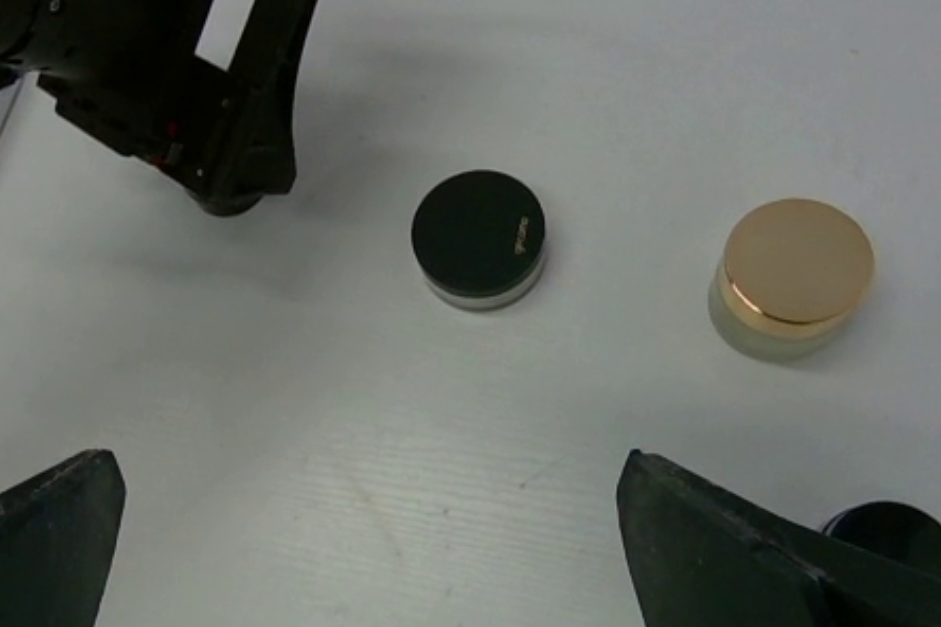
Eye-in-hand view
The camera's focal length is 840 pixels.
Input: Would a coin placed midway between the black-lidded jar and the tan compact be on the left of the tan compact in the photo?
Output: Yes.
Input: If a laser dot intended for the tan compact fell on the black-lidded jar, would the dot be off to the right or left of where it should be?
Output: Left.
